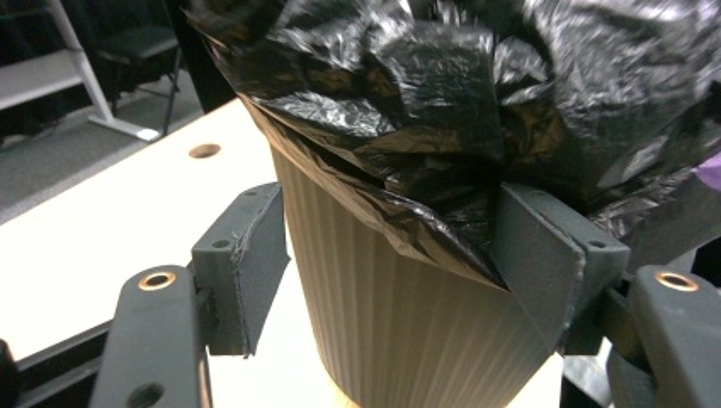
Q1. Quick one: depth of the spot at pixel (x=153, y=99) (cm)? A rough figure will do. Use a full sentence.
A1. The depth of the spot at pixel (x=153, y=99) is 216 centimeters.

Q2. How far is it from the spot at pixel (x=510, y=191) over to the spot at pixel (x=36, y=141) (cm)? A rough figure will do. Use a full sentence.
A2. The 3D distance between the spot at pixel (x=510, y=191) and the spot at pixel (x=36, y=141) comes to 242 centimeters.

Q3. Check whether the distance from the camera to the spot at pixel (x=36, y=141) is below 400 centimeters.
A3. Yes

